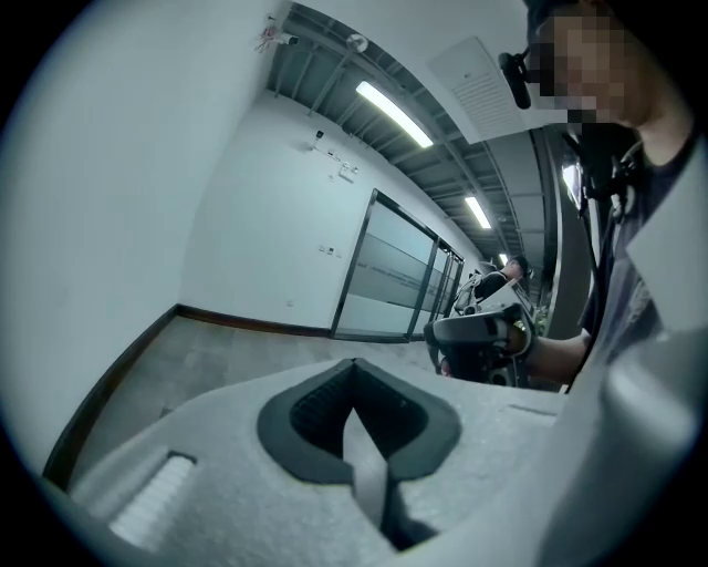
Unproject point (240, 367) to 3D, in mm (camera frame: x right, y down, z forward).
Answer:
(-1020, 799, 1238)

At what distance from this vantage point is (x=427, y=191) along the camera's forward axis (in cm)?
319.2

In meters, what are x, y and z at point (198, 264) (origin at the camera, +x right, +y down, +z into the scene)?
(-1.822, -0.171, 1.545)

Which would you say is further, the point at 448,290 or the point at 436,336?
the point at 448,290

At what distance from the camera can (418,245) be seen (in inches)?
133.06

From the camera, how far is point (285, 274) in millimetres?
2119

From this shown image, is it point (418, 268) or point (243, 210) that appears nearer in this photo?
point (243, 210)

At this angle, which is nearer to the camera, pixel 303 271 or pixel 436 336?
pixel 436 336

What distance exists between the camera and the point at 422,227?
3309 mm

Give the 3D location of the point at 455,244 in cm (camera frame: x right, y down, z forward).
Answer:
(278.7, -94.9, 413.5)

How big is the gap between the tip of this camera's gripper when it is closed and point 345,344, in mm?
2635

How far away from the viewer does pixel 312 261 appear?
228.0 centimetres

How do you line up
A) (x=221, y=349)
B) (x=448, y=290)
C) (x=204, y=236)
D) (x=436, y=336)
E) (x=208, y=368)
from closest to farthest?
(x=436, y=336), (x=208, y=368), (x=221, y=349), (x=204, y=236), (x=448, y=290)

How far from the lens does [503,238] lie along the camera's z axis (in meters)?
3.425

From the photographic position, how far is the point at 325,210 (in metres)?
2.258

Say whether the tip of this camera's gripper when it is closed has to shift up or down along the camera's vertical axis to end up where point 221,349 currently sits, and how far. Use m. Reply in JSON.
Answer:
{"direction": "down", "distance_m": 0.653}

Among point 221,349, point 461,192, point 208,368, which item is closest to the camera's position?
point 208,368

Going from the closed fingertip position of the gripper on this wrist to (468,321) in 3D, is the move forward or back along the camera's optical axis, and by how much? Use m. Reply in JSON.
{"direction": "forward", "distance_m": 0.032}

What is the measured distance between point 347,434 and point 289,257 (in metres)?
1.991

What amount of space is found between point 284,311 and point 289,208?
4.535 feet

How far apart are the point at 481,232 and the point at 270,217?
4.908 metres

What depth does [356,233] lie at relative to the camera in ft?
8.424

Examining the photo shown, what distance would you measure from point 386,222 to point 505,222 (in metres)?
2.882

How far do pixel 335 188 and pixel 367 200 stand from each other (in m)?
0.582

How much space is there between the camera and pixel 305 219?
2143 millimetres

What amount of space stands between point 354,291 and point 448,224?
10.179 feet

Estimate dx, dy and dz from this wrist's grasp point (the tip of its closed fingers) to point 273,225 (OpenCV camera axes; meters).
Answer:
(-1.018, -0.729, 1.837)
